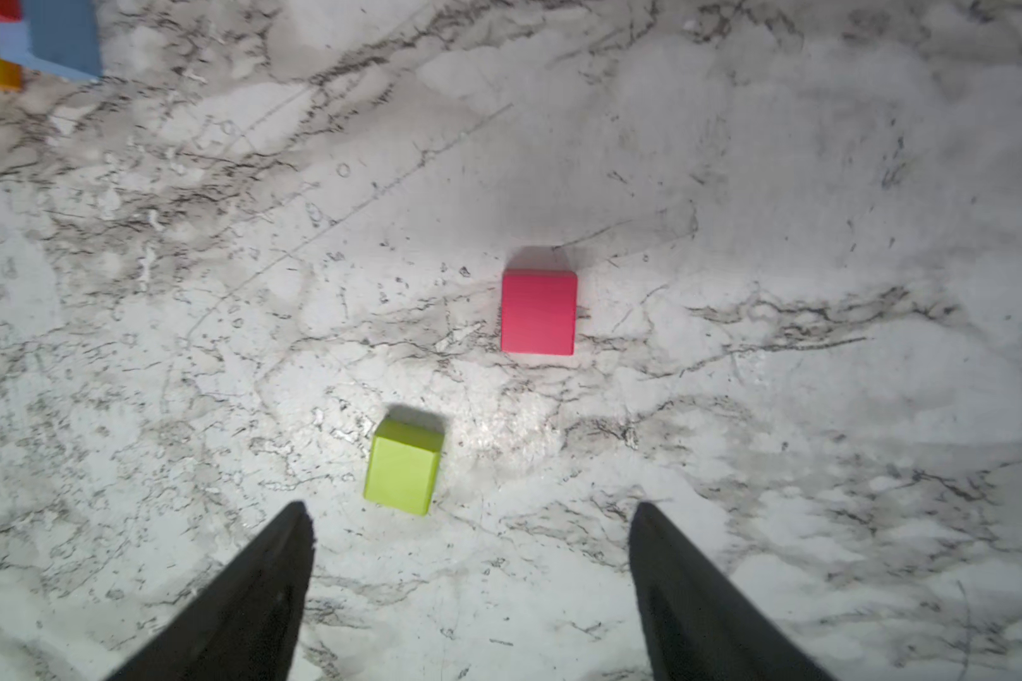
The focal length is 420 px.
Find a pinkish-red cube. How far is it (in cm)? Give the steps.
Position in the image: (538, 312)
Edges: (537, 353), (540, 270)
Apparent size = sqrt((540 - 537)^2 + (353 - 270)^2) = 83 px
Physical size ≈ 3.1 cm
Depth = focal length * physical size / apparent size = 420 * 3.1 / 83 = 15.7 cm
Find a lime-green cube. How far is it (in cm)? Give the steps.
Position in the image: (402, 467)
Edges: (369, 458), (435, 475)
Apparent size = sqrt((435 - 369)^2 + (475 - 458)^2) = 68 px
Physical size ≈ 3.0 cm
Depth = focal length * physical size / apparent size = 420 * 3.0 / 68 = 18.5 cm
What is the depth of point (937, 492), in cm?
17.8
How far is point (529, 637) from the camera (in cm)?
20.9
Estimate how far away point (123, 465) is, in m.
0.217
